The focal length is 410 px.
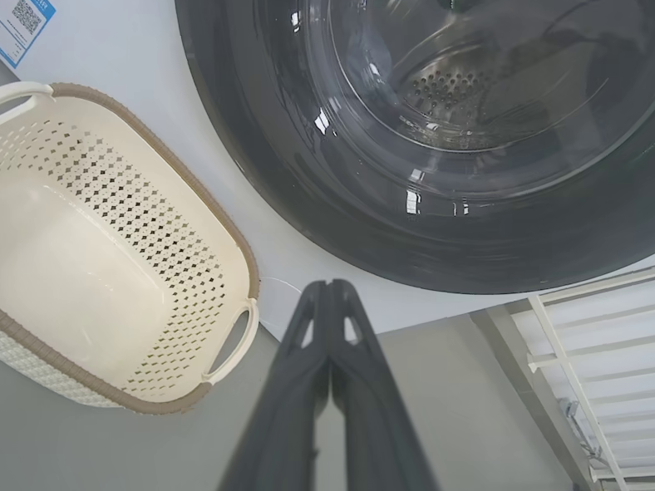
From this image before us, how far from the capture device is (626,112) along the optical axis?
30.2 cm

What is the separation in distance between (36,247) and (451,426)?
97.8 centimetres

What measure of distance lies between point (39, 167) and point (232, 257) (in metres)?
0.22

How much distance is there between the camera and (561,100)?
1.081 ft

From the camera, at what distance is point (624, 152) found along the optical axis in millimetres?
311

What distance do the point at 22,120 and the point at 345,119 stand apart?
0.28 meters

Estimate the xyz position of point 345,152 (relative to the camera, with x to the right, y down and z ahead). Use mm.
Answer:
(18, -88, 377)

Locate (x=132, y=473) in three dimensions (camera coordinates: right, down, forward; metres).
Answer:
(-0.197, 0.232, 0.429)

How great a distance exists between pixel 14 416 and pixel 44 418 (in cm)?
2.5

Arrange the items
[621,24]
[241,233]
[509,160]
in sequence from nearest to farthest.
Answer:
[621,24] < [509,160] < [241,233]

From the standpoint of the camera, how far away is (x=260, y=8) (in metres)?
0.31

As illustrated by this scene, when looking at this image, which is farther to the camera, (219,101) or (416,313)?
(416,313)

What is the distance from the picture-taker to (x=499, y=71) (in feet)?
1.11

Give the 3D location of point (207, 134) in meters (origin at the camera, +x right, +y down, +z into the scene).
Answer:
(-0.122, -0.115, 0.415)

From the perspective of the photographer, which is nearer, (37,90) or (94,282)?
(37,90)

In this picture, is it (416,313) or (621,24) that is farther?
(416,313)

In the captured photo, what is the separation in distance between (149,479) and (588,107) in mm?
550

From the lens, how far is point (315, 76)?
0.36 m

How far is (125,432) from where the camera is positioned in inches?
17.15

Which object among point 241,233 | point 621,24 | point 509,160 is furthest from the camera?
point 241,233

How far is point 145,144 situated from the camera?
419 millimetres

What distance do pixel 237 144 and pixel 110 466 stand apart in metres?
0.34

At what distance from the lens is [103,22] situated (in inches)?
14.23
